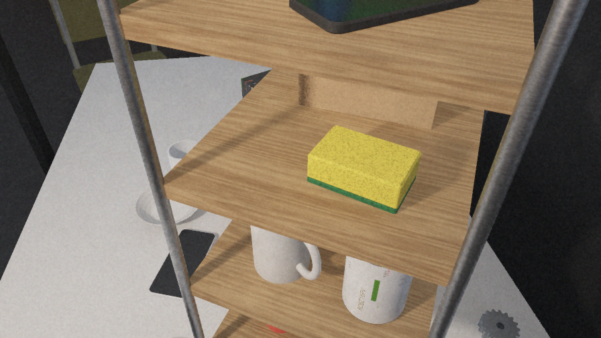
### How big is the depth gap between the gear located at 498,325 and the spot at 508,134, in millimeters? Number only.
429

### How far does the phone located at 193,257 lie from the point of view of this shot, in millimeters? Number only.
773

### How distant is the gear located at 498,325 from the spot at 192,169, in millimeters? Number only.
543

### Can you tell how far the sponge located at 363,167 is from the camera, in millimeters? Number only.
385

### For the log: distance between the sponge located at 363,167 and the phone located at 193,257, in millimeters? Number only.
488

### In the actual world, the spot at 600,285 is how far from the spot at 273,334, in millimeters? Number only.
600

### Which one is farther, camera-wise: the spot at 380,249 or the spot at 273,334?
spot at 273,334

